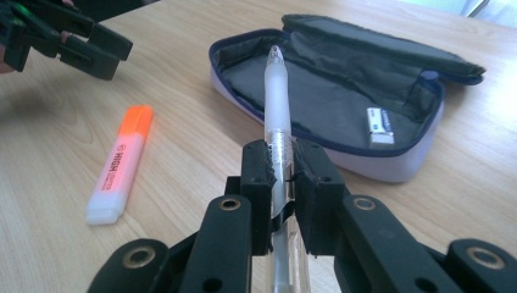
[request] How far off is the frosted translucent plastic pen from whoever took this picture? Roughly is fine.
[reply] ~0.10 meters
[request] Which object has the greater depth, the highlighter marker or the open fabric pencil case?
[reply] the open fabric pencil case
